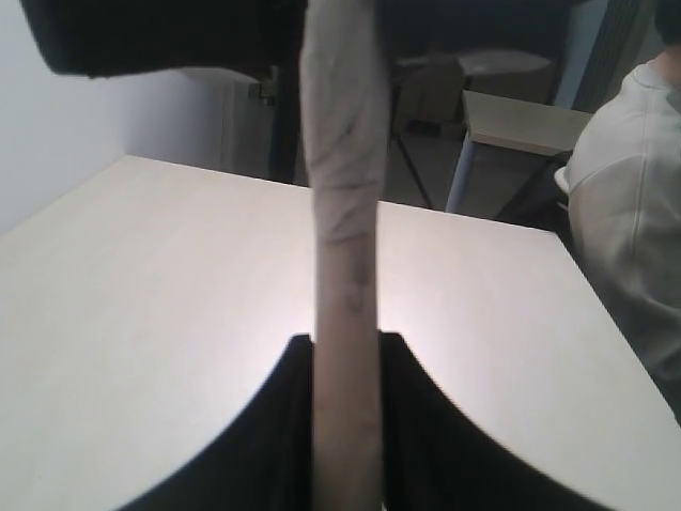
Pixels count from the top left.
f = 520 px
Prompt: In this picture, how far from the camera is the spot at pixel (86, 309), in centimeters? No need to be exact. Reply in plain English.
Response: The camera sees the spot at pixel (86, 309) at a depth of 49 cm.

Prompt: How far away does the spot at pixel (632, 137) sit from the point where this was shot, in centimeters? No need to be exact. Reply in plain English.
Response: Seen from the camera, the spot at pixel (632, 137) lies at a depth of 77 cm.

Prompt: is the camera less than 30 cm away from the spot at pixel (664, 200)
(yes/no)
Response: no

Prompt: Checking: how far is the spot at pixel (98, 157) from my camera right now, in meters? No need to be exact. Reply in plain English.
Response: The spot at pixel (98, 157) is at a depth of 0.76 m.

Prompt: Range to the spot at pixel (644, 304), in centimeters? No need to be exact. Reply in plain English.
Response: The distance from the camera to the spot at pixel (644, 304) is 72 cm.

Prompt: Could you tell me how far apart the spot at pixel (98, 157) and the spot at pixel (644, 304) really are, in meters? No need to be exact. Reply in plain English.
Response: A straight line from the spot at pixel (98, 157) to the spot at pixel (644, 304) would be 0.79 m long.

